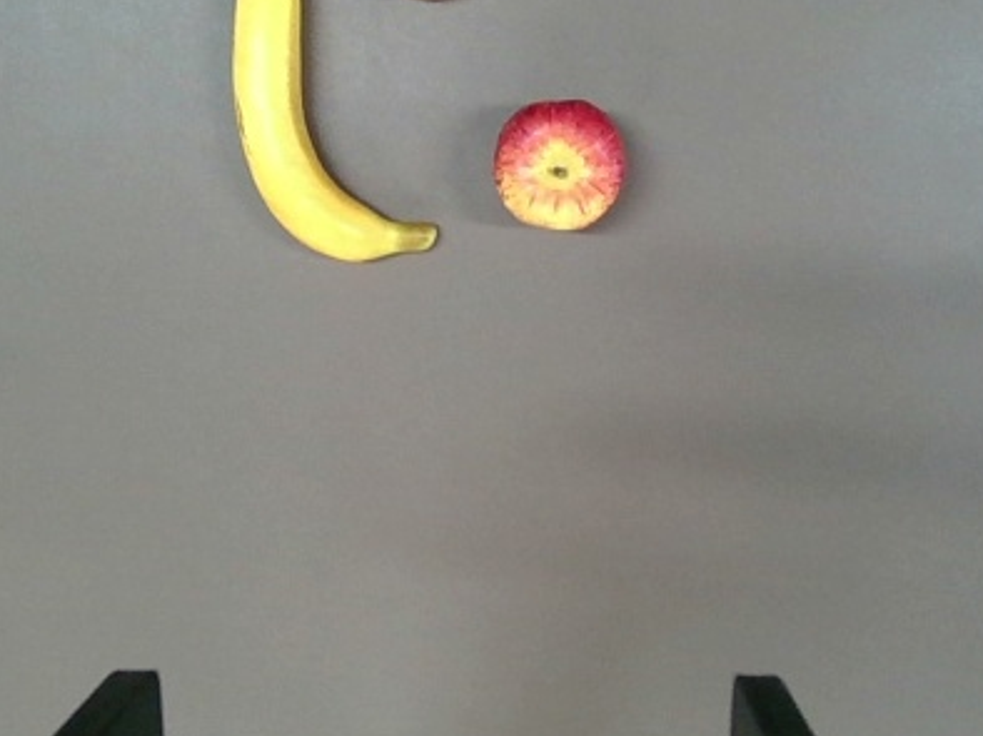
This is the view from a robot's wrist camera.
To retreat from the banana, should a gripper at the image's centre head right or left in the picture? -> Right.
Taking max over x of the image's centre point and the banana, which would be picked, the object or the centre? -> The centre.
